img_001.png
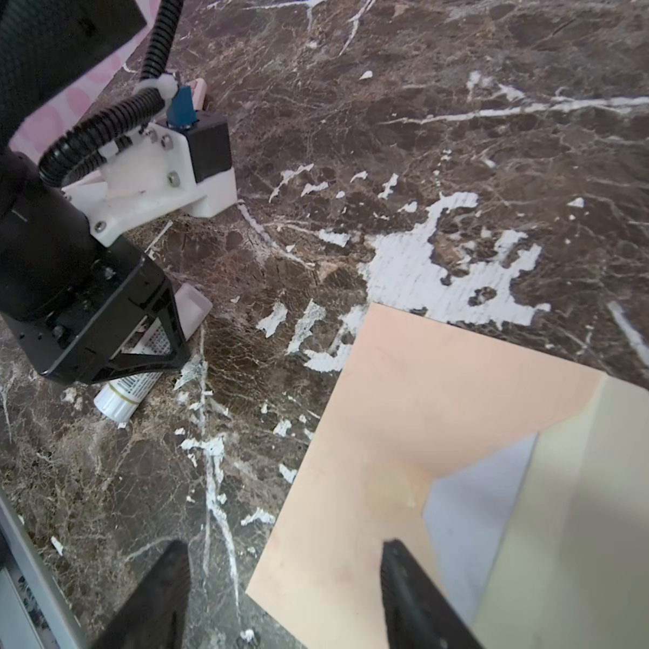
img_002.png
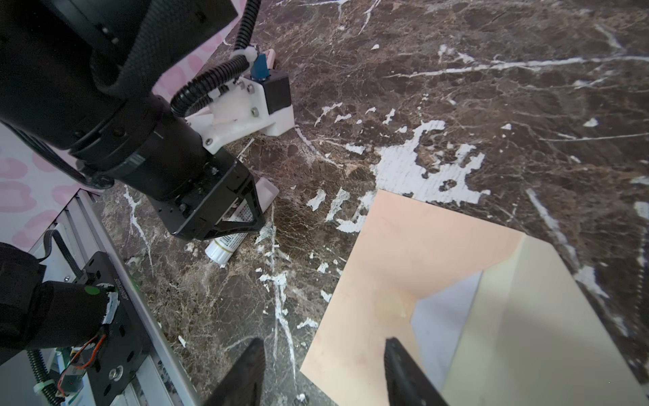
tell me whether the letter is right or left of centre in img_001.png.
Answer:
right
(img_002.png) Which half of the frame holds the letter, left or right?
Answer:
right
